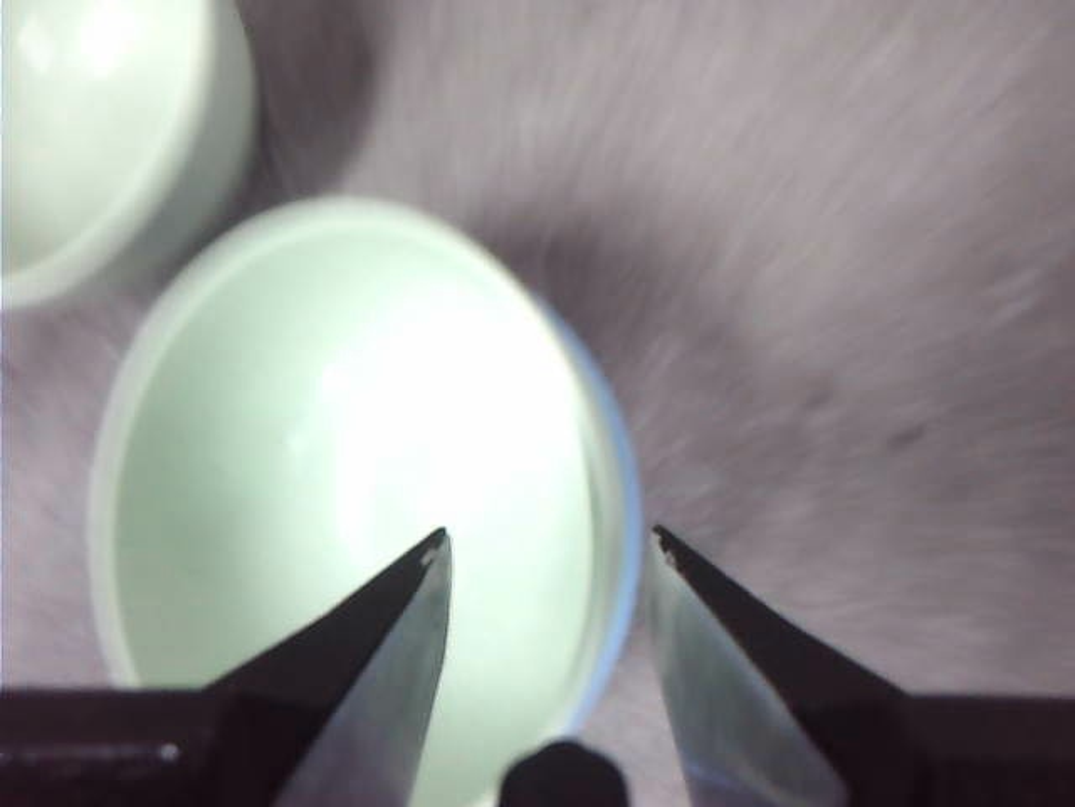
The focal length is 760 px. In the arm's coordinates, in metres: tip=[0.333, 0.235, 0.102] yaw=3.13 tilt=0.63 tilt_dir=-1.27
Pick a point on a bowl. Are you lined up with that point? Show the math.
Bowl: at (345, 387)
Spot straight below the gripper: (582, 553)
Gap right in the picture ≈ -0.077 m
Gap up in the picture ≈ 0.048 m
Picture right, in the arm's axes = (cos(yaw), sin(yaw)) = (cos(3.13), sin(3.13)) = (-1.000, 0.012)
Picture up, in the arm's axes = (-sin(yaw), cos(yaw)) = (-0.012, -1.000)
Move = gap right · picture right + gap up · picture up = -0.077 · (-1.000, 0.012) + 0.048 · (-0.012, -1.000) = (0.076, -0.049) m
New position = tip + move = (0.333, 0.235) + (0.076, -0.049) = (0.409, 0.186) m
Distance to move = √(0.076² + (-0.049)²) = 0.090 m
Lined up (within 0.02 m)? 0.090 ≥ 0.02, so no
